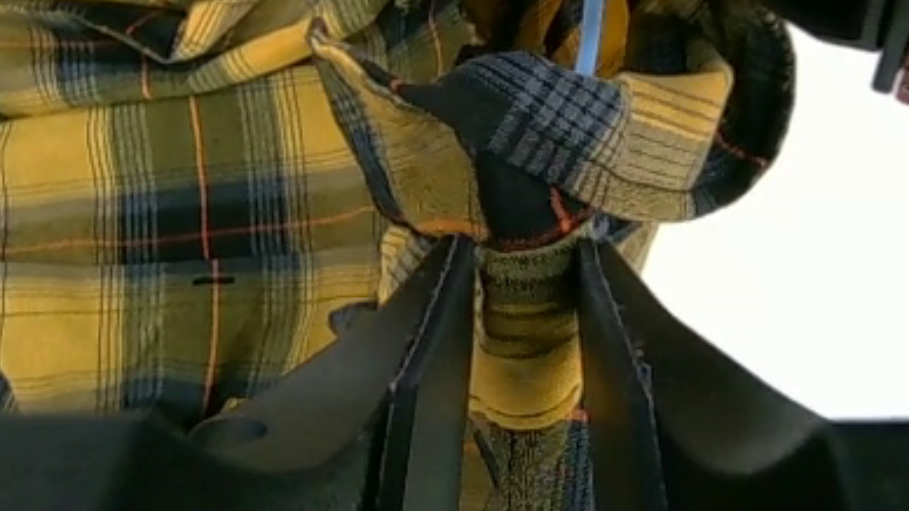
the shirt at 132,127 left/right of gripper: left
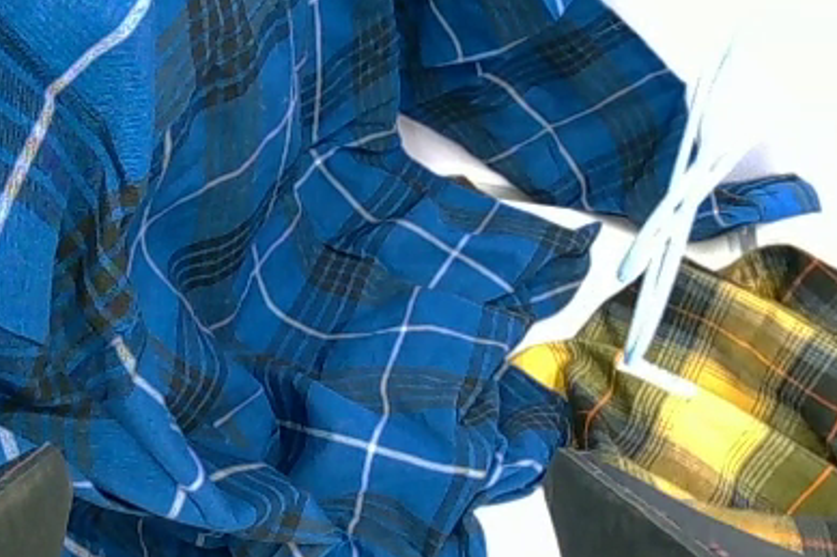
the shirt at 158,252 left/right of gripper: left
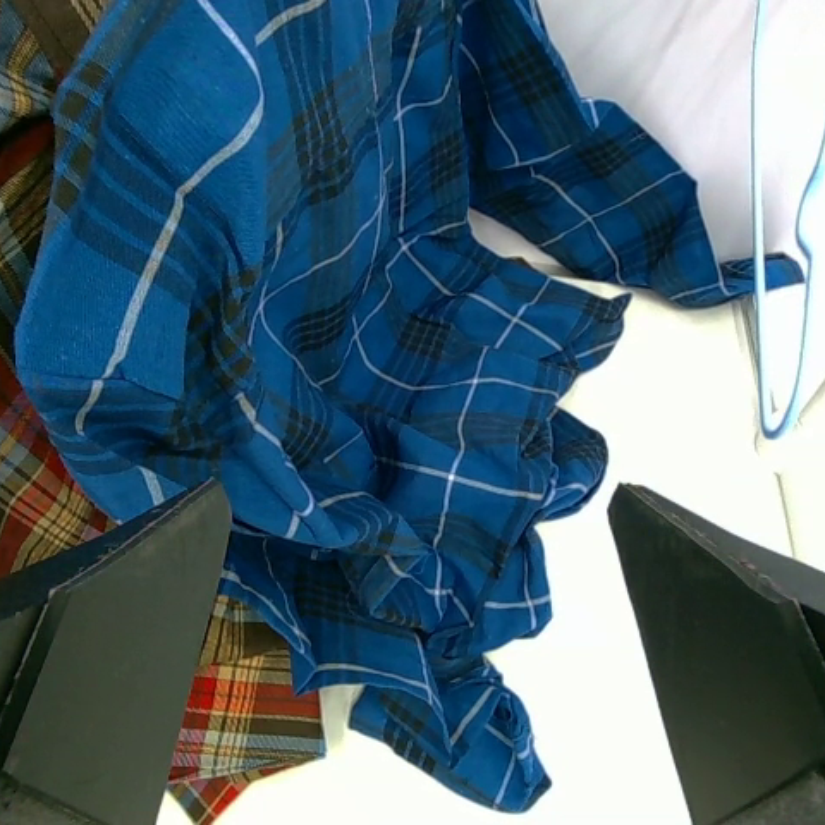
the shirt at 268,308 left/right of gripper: left
